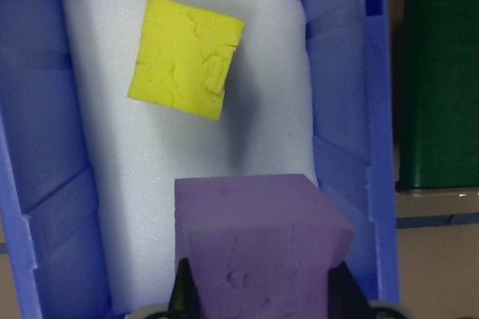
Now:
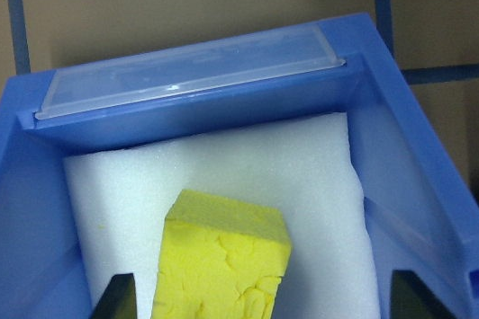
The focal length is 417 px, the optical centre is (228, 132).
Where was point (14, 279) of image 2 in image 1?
[23, 41]
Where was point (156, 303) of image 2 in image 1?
[138, 62]
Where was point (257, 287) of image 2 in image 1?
[216, 53]
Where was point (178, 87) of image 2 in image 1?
out of view
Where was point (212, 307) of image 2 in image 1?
[181, 68]
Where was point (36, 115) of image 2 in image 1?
out of view
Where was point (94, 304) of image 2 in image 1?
[82, 106]
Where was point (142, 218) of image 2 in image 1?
[125, 34]
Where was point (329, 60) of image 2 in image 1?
out of view
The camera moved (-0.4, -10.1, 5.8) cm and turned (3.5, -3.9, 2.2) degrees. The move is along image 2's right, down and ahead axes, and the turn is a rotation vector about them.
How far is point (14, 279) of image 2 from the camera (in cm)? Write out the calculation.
In image 1: (23, 41)
Lens distortion: small
Corrected for the turn = (23, 41) rotated by (-3.5, 3.9, -2.2) degrees = (56, 77)
Parallax in y = 77 - 279 = -202 px
Pixels from centre = 77 - 132 = -55 px
Depth = (focal length · move down - pixels from centre · move ahead) / parallax = (417 · (-10.1) - (-55) · 5.8) / (-202) = (-4211.7 - (-319)) / (-202) = -3892.7 / (-202) = 19.3 cm
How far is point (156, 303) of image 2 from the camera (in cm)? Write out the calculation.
In image 1: (138, 62)
Lens distortion: small
Corrected for the turn = (138, 62) rotated by (-3.5, 3.9, -2.2) degrees = (166, 92)
Parallax in y = 92 - 303 = -211 px
Pixels from centre = 92 - 132 = -40 px
Depth = (focal length · move down - pixels from centre · move ahead) / parallax = (417 · (-10.1) - (-40) · 5.8) / (-211) = (-4211.7 - (-232)) / (-211) = -3979.7 / (-211) = 18.9 cm
